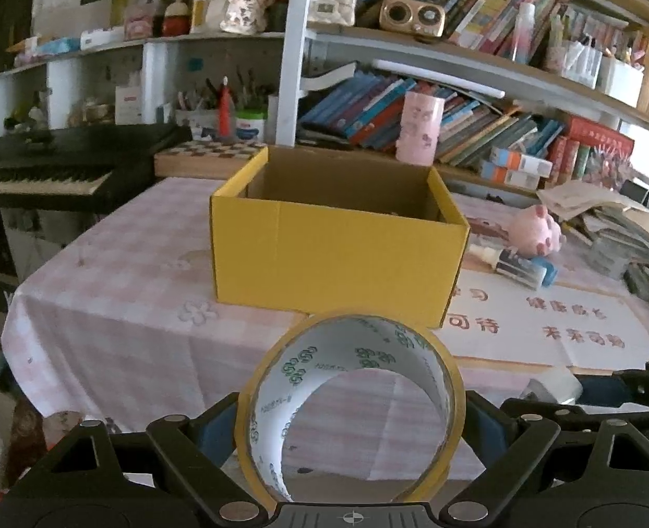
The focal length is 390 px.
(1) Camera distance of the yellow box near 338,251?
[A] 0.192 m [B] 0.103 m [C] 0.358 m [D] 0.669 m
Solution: [C] 0.358 m
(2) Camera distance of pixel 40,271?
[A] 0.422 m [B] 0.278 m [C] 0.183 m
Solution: [A] 0.422 m
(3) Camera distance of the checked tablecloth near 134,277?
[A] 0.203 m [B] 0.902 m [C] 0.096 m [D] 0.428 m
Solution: [D] 0.428 m
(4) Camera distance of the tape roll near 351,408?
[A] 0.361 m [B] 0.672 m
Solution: [A] 0.361 m
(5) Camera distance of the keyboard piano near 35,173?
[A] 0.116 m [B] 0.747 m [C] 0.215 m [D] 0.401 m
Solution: [B] 0.747 m
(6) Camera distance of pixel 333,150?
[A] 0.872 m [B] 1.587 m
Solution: [A] 0.872 m
